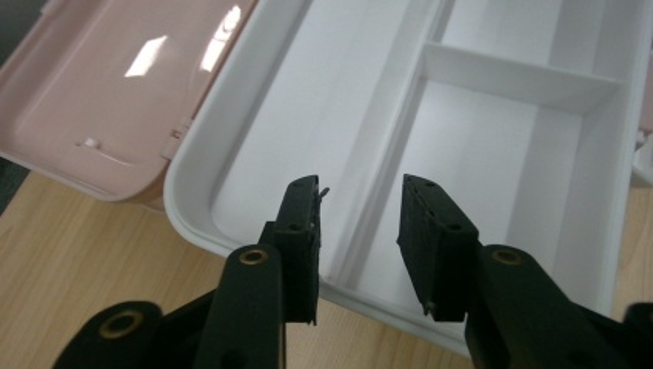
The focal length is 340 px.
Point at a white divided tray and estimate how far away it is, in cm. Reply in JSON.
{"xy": [472, 94], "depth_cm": 15.5}
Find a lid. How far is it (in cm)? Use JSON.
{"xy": [111, 66], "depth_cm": 21.6}
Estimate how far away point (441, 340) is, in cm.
8.6
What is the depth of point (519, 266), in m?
0.065
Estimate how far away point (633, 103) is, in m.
0.117
